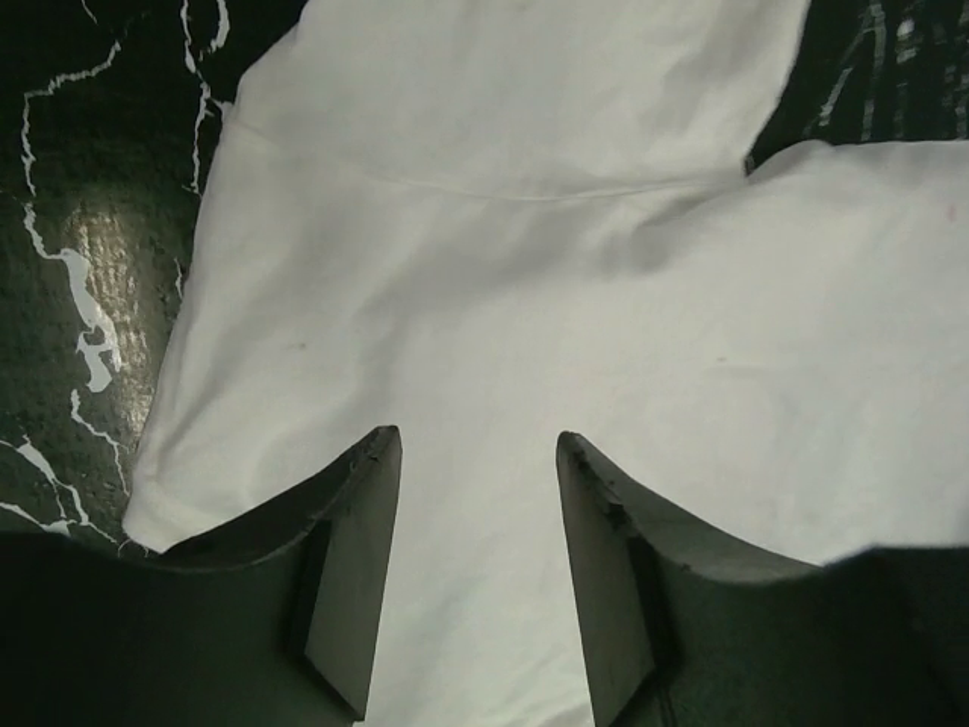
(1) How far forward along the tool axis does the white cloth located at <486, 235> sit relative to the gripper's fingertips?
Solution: 4.8 in in the pointing direction.
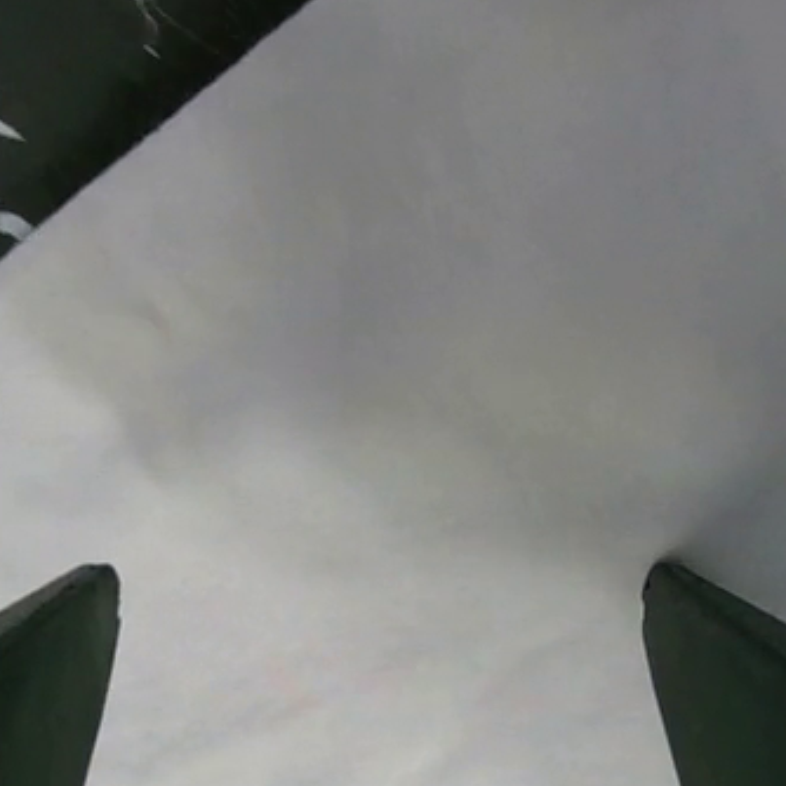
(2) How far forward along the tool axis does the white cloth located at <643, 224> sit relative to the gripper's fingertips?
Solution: 0.7 in in the pointing direction.
